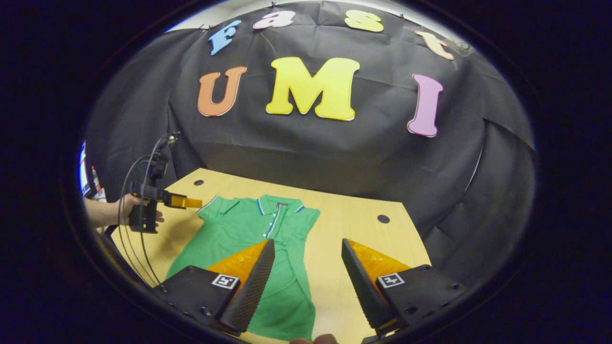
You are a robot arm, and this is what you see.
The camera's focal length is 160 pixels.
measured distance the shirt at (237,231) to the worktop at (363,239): 15.3 inches
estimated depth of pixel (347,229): 18.4 inches
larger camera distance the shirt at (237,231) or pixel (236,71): pixel (236,71)
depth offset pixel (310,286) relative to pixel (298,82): -8.4 inches
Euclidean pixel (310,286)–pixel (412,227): 17.8 inches
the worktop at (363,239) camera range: 16.6 inches
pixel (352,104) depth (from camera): 19.1 inches
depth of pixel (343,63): 16.5 inches
